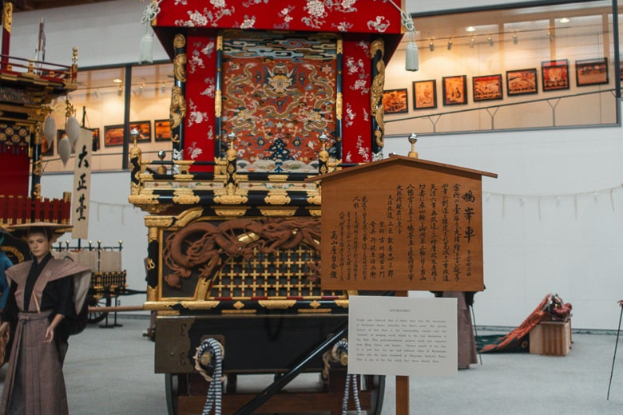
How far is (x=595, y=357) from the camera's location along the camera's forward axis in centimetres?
825

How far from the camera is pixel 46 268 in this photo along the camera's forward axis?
5054 mm

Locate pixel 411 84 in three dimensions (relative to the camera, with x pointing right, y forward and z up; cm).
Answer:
(182, 1209, 224)

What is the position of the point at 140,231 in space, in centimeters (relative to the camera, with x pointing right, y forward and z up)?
(-331, 1354, -46)

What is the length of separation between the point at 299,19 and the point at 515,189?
23.2 ft

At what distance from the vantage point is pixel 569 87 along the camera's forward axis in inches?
429

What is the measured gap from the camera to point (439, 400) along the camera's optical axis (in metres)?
6.03

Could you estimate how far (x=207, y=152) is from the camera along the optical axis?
490cm

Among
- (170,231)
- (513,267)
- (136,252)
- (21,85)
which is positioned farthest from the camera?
(136,252)

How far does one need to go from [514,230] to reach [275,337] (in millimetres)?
7405

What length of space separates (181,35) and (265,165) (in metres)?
1.15

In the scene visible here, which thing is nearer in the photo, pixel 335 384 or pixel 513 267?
pixel 335 384

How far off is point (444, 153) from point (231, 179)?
7.53 meters

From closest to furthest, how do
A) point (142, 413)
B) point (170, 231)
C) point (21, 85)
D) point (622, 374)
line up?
point (170, 231) → point (142, 413) → point (622, 374) → point (21, 85)

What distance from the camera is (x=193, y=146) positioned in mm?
4924

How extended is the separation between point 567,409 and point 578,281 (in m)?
5.25

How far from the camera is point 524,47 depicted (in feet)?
37.0

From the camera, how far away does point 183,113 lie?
16.2 ft

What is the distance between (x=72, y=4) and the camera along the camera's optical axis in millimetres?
14299

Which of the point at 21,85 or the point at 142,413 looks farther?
the point at 21,85

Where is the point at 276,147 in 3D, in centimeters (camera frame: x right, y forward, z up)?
(-25, 489, 44)

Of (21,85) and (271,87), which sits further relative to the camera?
(21,85)

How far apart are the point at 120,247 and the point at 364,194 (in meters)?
11.1
